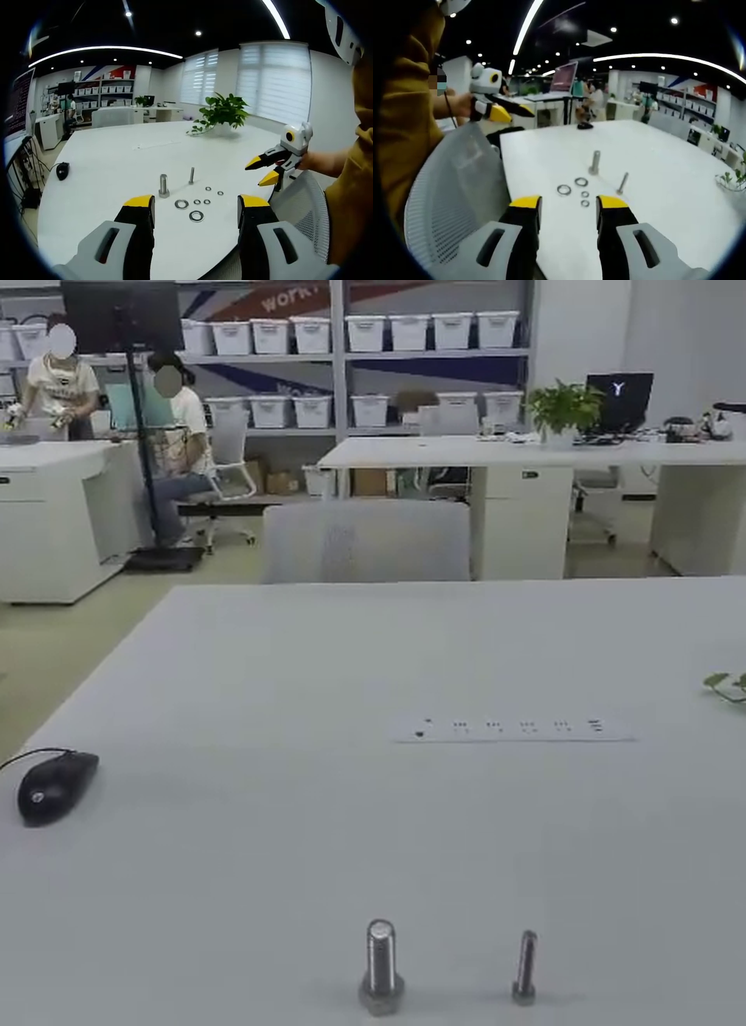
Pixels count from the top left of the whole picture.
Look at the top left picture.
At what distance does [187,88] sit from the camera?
411.0cm

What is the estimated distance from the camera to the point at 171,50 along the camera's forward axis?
3693mm

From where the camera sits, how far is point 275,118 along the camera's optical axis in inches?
80.48

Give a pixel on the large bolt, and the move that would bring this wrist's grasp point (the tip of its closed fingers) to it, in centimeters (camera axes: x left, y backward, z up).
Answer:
[163, 185], offset (7.8, -19.0, -5.5)

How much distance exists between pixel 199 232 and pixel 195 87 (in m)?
4.12

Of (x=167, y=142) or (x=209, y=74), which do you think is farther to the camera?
(x=209, y=74)

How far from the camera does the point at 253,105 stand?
7.827 feet

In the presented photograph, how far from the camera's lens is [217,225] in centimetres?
23.9

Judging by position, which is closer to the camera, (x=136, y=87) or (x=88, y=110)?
(x=88, y=110)

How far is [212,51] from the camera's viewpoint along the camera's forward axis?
10.133 ft

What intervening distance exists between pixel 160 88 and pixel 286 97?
5.27 m

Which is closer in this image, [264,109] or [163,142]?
[163,142]

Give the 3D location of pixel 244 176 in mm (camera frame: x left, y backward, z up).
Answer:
(-216, -461, -139)

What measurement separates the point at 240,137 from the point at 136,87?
5.15m

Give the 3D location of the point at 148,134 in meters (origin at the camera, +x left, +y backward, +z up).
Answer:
(0.300, -0.826, 0.052)

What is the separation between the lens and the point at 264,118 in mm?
2224

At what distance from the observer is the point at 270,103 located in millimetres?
2074

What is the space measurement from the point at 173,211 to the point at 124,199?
5.50 inches
